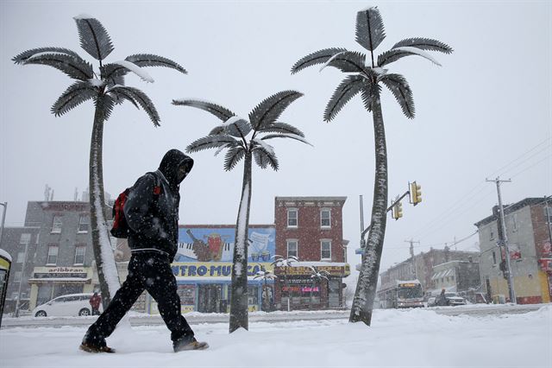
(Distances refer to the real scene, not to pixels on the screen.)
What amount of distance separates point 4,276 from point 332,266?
31121 millimetres

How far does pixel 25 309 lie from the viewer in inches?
1368

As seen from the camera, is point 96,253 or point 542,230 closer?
point 96,253

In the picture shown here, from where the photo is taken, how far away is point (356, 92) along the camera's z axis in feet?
34.8

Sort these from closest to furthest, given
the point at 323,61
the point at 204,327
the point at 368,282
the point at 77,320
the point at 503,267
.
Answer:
the point at 368,282 < the point at 323,61 < the point at 204,327 < the point at 77,320 < the point at 503,267

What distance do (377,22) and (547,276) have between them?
124 ft

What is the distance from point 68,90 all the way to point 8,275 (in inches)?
285

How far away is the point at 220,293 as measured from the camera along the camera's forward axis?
32.4 m

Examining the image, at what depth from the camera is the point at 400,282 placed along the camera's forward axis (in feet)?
110

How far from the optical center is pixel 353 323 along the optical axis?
6.99m

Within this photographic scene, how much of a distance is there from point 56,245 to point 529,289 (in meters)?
44.0

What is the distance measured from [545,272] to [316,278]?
70.5 feet

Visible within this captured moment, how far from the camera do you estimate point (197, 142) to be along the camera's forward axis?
419 inches

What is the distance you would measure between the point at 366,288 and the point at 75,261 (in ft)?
110

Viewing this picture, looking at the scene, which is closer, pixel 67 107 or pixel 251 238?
pixel 67 107

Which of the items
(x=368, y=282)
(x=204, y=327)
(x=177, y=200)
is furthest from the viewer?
(x=204, y=327)

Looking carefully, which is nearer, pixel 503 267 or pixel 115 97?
pixel 115 97

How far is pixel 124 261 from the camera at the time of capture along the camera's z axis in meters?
35.5

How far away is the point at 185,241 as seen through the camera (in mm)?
33750

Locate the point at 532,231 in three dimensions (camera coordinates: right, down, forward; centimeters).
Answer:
(2429, 445, 3772)

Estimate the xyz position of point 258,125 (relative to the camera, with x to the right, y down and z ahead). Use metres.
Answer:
(-0.45, -1.47, 10.04)

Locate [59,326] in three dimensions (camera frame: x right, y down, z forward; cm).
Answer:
(-914, 598, 1680)

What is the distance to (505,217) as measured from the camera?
4228 cm
